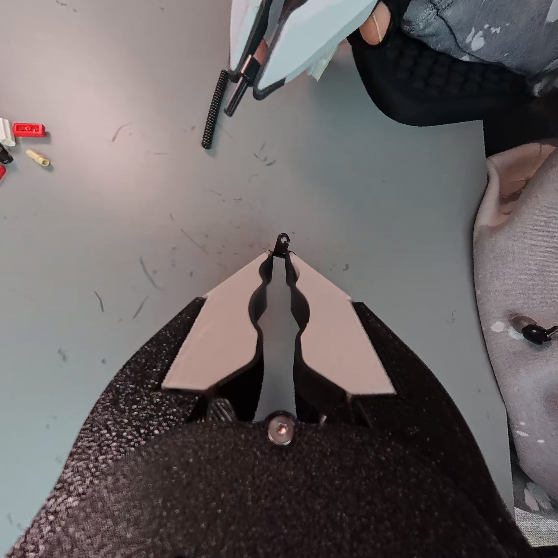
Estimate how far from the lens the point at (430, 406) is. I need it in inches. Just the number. 2.4
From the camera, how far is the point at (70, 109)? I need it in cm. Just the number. 17.1
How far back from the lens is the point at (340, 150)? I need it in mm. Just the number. 203
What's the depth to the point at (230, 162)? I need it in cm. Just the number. 18.4
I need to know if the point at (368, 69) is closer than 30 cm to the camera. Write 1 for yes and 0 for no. 1
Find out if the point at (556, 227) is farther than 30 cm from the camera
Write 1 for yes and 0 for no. 0
